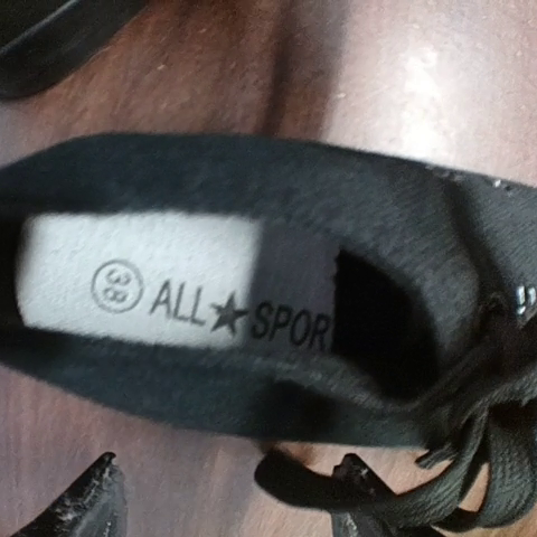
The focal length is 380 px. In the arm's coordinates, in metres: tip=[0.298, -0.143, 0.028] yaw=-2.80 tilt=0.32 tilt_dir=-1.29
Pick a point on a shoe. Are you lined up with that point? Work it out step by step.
Shoe: at (9, 47)
Where the gripper would land: (227, 433)
Error right in the picture: about -0.055 m
Error up in the picture: about 0.113 m
Picture right, in the arm's axes = (cos(yaw), sin(yaw)) = (cos(-2.80), sin(-2.80)) = (-0.942, -0.335)
Picture up, in the arm's axes = (-sin(yaw), cos(yaw)) = (0.335, -0.942)
Move = error right * picture right + error up * picture up = -0.055 * (-0.942, -0.335) + 0.113 * (0.335, -0.942) = (0.090, -0.088) m
Goal = tip + move = (0.298, -0.143) + (0.090, -0.088) = (0.388, -0.231) m
Distance to move = sqrt(0.090^2 + (-0.088)^2) = 0.126 m
Lined up (within 0.02 m)? 0.126 >= 0.02, so no
